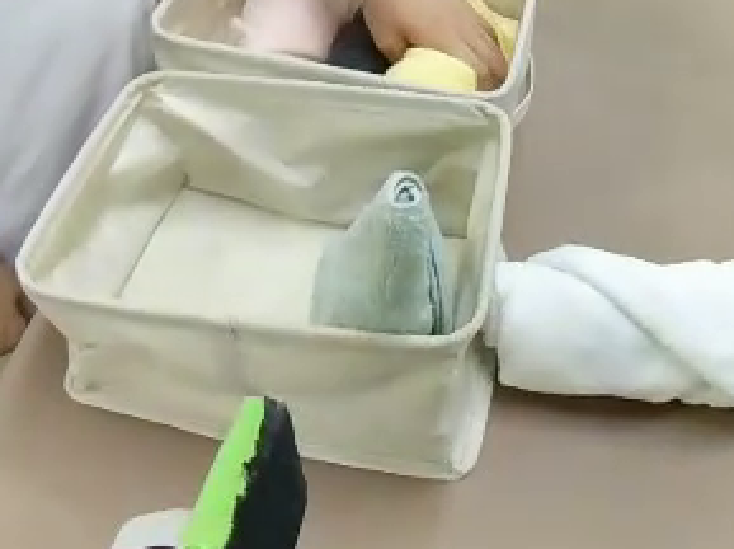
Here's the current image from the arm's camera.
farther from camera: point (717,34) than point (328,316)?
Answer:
yes
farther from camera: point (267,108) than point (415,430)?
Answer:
yes
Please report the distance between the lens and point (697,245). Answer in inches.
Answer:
around 28.3 in
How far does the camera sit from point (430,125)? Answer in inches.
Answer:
around 25.0 in
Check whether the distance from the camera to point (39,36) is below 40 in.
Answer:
yes
